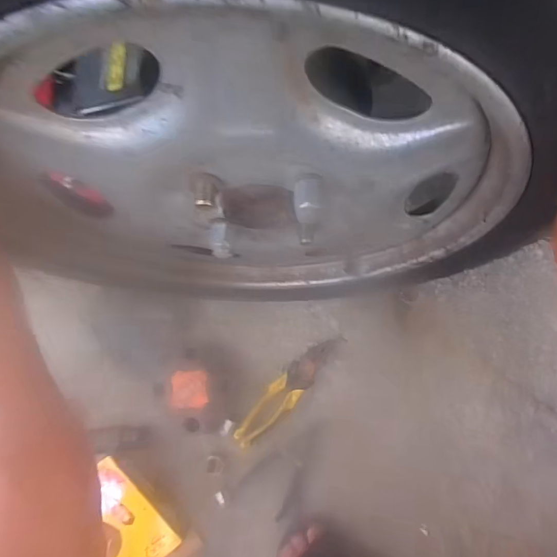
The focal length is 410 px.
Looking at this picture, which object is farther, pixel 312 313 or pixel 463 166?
pixel 312 313

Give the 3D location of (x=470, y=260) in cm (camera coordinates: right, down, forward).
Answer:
(18.7, -1.8, 38.1)

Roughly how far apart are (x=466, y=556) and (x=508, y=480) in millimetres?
114

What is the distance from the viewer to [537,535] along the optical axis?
44.6cm

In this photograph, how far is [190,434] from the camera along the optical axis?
1.988 ft

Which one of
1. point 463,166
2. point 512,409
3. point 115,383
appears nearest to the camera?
point 463,166

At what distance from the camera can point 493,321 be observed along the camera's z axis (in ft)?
1.744

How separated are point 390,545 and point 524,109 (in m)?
0.546

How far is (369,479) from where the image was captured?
54.5 cm

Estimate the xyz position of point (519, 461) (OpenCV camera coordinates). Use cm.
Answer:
(32.0, 24.2, 48.3)

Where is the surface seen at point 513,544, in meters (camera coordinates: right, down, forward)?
(0.300, 0.340, 0.454)

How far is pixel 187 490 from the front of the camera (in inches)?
23.45

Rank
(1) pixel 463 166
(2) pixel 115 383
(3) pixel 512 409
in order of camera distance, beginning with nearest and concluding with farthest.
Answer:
(1) pixel 463 166 → (3) pixel 512 409 → (2) pixel 115 383

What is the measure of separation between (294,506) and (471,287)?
399 millimetres

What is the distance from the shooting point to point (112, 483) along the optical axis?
0.573 m

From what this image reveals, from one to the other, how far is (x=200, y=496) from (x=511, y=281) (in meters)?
0.541

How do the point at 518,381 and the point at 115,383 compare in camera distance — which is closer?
the point at 518,381

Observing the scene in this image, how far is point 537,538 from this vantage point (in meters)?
0.445

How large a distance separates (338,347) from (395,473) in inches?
7.76

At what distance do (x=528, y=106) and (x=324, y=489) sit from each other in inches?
20.79

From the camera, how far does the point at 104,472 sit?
0.572 metres

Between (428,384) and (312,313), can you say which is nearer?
(428,384)

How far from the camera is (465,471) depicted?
19.89 inches
